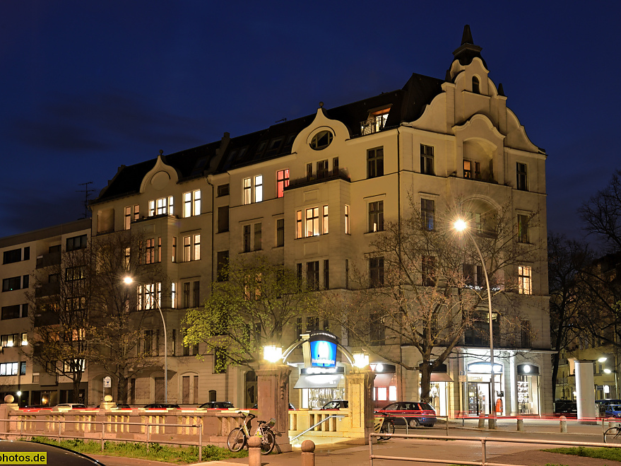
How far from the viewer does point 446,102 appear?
6109cm

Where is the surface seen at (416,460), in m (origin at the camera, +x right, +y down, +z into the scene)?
(1.84, 3.96, 15.00)

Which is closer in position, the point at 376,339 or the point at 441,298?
the point at 441,298

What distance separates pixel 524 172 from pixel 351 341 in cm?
1893

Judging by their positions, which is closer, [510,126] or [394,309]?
[394,309]

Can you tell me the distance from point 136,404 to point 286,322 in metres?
19.5

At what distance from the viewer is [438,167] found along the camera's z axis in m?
59.6

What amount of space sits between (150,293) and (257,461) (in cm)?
5110

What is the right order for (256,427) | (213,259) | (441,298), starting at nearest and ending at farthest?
(256,427) → (441,298) → (213,259)

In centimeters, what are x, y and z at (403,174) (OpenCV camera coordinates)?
(621, -391, 5747)

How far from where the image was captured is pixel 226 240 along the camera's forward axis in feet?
223

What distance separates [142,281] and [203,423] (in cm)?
4375

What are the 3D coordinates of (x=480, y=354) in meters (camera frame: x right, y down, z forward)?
(11.66, 8.32, 58.98)

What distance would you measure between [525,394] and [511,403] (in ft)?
5.60

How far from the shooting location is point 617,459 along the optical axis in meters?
23.2

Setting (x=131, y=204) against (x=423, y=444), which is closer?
(x=423, y=444)

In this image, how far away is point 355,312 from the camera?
51.4m

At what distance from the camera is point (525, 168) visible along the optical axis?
6448 centimetres

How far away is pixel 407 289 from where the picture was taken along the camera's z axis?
2126 inches

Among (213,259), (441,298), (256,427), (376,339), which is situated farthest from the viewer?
(213,259)

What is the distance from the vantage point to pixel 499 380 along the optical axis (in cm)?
5967

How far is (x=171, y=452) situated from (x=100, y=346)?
44720 millimetres

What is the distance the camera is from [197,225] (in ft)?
231
